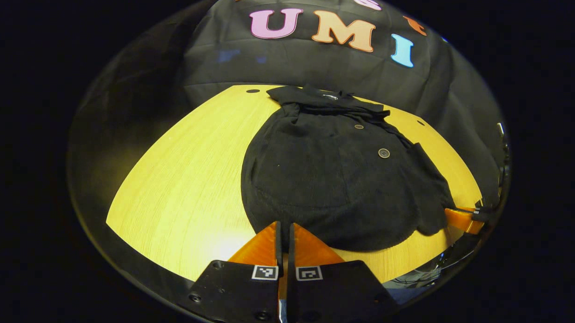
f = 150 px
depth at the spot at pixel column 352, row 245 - 119 mm
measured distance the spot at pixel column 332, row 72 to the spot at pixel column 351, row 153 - 700 mm
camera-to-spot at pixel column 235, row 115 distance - 317 mm
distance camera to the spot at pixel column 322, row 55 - 581 mm
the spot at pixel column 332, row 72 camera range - 646 mm
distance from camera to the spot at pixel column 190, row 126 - 275 mm
